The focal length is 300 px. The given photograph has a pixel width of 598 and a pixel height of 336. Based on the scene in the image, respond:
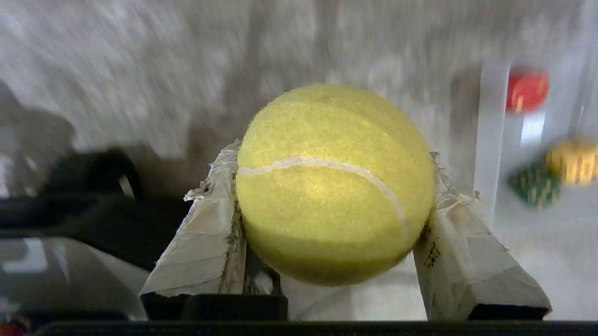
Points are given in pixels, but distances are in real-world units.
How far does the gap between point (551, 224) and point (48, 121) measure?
87.8 cm

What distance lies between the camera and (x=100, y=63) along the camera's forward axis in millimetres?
440

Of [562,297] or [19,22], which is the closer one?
[19,22]

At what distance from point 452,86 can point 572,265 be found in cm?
45.4

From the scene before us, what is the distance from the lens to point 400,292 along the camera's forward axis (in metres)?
0.618

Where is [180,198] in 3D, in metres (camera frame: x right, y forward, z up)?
(-0.216, 0.539, -0.050)

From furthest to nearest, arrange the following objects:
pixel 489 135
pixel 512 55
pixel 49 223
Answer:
1. pixel 489 135
2. pixel 512 55
3. pixel 49 223

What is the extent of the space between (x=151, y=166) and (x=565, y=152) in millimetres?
651

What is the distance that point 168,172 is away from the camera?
517mm

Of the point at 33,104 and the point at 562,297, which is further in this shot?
the point at 562,297

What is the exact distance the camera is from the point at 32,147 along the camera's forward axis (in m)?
0.504

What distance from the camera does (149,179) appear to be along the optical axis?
1.720ft

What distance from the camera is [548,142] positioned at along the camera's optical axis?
0.469 metres

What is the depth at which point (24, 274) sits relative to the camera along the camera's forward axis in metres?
0.277

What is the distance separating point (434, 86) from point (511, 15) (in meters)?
0.126

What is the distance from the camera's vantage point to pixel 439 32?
407mm

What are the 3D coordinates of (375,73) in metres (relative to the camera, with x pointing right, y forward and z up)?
(0.108, 0.433, 0.140)

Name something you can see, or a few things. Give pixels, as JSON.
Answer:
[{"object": "clear box", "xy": [488, 140]}]
